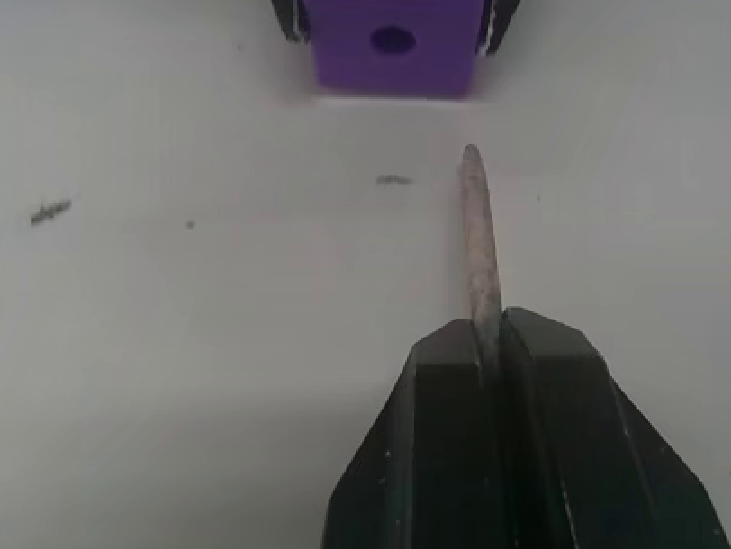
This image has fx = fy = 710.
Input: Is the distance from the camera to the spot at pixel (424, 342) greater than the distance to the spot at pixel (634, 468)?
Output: Yes
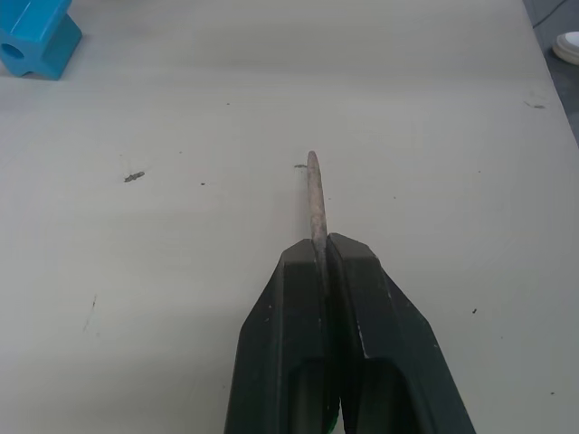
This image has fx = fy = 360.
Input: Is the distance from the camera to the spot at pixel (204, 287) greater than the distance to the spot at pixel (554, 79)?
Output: No
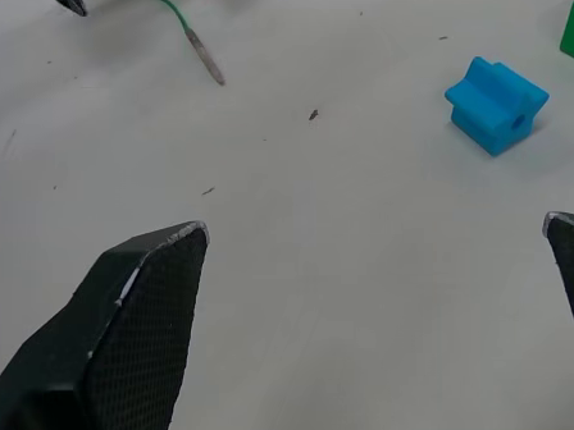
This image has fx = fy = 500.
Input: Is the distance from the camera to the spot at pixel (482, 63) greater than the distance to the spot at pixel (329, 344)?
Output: Yes
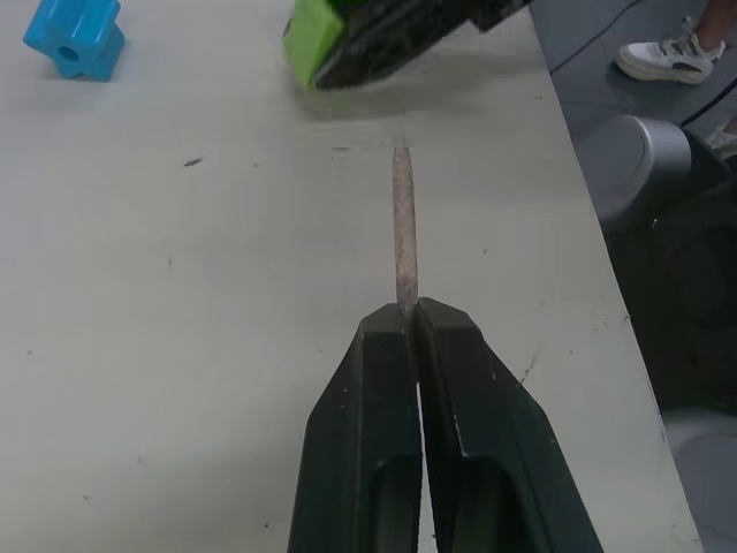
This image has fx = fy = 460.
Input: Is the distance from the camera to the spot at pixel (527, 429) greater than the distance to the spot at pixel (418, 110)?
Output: No
